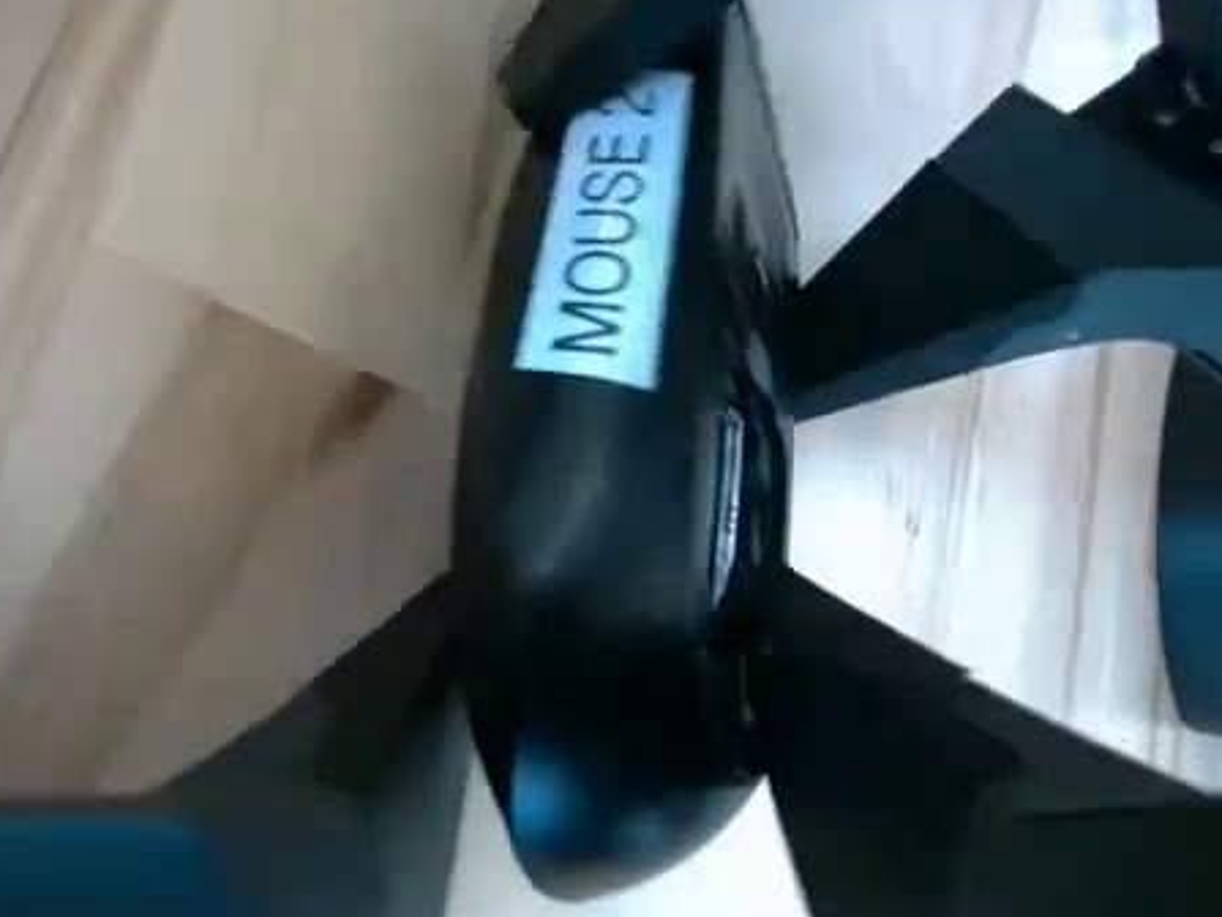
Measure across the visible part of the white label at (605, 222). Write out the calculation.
Physical span ≈ 1.3 cm
Edges: (549, 213), (676, 234)
Span in pixels = sqrt((676 - 549)^2 + (234 - 213)^2) = 129 px
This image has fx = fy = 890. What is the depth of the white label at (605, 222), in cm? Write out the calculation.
Distance = focal length * physical span / span in pixels = 890 * 1.3 / 129 = 9.0 cm
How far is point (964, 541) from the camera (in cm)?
23.2
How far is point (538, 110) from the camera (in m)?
0.094
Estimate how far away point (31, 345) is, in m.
0.078
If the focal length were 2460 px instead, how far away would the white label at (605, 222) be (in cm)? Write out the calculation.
Distance = focal length * physical span / span in pixels = 2460 * 1.3 / 129 = 24.8 cm
